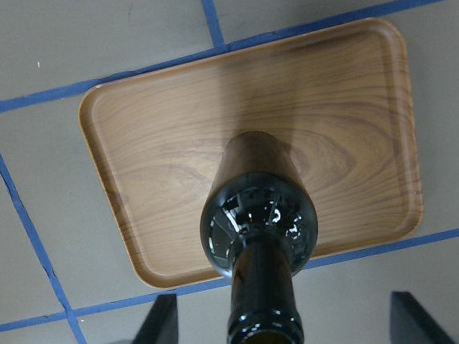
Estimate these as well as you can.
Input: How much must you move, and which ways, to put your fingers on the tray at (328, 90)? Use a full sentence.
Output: The move that takes the tool tip to the tray, in its own frame, is 58 mm to the right, 111 mm up and 210 mm forward.
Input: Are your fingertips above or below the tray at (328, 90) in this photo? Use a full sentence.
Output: The fingertips appear below the tray at (328, 90) in the photo.
